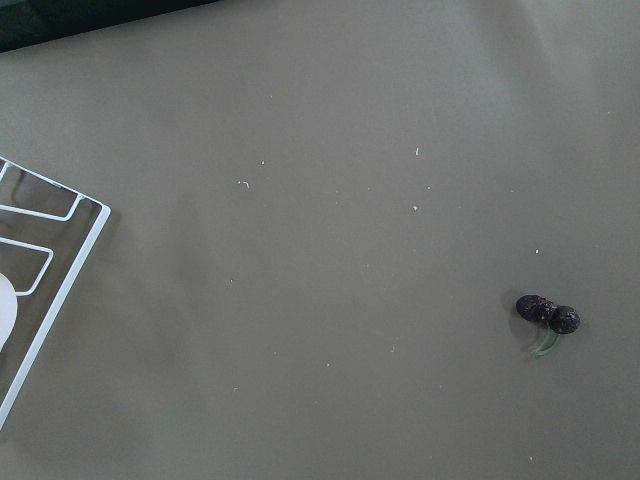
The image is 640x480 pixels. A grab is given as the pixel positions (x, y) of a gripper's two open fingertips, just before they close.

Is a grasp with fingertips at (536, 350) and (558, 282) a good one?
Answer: Yes

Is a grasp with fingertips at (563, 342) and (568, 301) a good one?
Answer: Yes

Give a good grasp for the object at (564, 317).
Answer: [[535, 338], [550, 290]]

